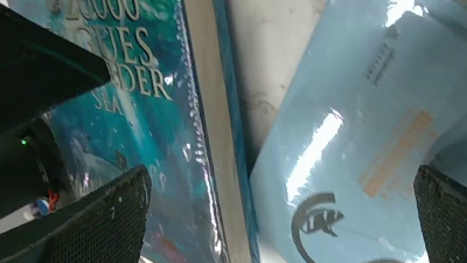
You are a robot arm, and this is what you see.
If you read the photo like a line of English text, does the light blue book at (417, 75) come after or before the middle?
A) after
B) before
A
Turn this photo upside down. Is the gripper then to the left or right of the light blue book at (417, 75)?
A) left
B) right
B
